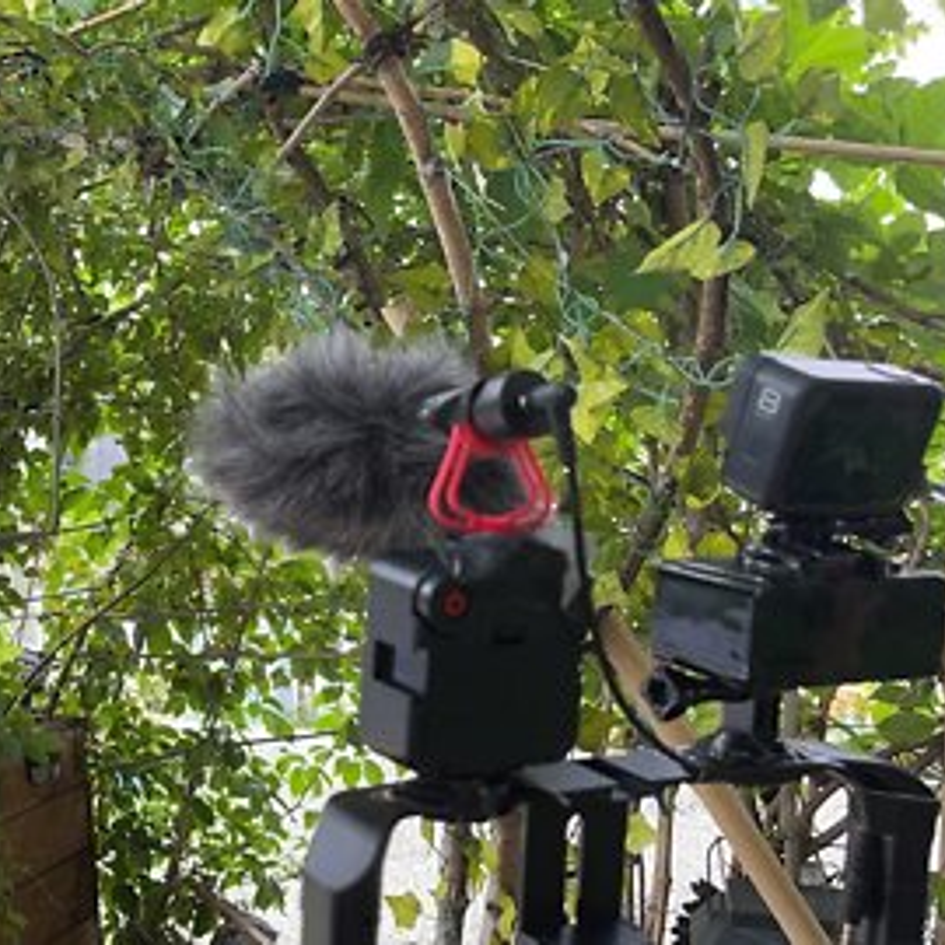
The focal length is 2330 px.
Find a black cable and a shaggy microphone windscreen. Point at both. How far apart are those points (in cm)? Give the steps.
Black cable: at (586, 582), depth ≈ 73.7 cm
Shaggy microphone windscreen: at (337, 446), depth ≈ 76.2 cm
Gap in the image plane ≈ 8.8 cm
Depth gap = 76.2 - 73.7 = 2.5 cm
Total distance = √(gap in the image plane² + depth gap²) = √(8.8² + 2.5²) = 9.1 cm
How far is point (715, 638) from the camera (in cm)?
74.9
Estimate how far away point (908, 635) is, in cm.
75.5
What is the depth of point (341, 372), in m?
0.773
